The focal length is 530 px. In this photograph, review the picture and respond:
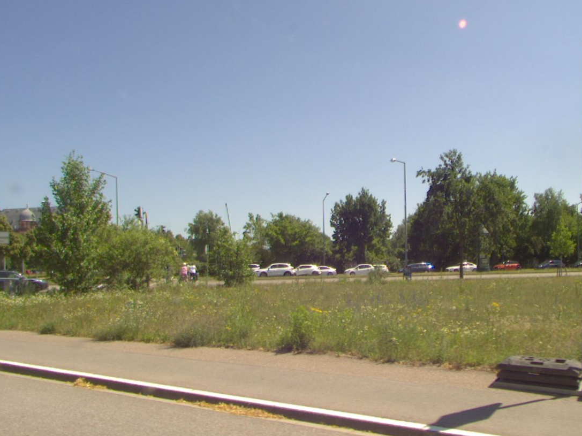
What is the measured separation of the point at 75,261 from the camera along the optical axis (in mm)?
23972

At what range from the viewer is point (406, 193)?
42998mm

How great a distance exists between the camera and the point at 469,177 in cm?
4450

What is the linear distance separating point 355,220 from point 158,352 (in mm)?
59053

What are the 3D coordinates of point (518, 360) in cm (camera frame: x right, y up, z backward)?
(260, -156, -571)

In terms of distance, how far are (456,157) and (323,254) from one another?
31044mm

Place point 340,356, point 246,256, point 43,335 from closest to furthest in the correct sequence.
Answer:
point 340,356 < point 43,335 < point 246,256

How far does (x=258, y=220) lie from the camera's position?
70.6 meters

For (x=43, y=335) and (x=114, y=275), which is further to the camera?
(x=114, y=275)

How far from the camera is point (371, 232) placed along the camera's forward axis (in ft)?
220

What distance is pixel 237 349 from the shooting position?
29.1 ft

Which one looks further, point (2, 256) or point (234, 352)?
point (2, 256)

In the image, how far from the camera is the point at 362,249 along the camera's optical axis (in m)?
71.2

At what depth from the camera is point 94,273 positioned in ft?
78.1

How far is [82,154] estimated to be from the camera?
79.0 ft

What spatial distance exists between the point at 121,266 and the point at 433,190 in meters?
28.2

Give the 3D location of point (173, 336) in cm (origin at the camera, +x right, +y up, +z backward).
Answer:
(-206, -204, -944)

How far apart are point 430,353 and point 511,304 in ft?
37.1

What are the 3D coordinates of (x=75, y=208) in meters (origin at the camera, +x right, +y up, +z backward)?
(-9.50, 0.36, -24.45)

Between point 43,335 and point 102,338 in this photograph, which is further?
point 43,335

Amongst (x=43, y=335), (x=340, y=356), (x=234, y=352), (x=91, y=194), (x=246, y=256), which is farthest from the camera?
(x=246, y=256)

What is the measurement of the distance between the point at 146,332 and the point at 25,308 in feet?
19.7

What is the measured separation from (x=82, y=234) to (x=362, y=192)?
47808 mm
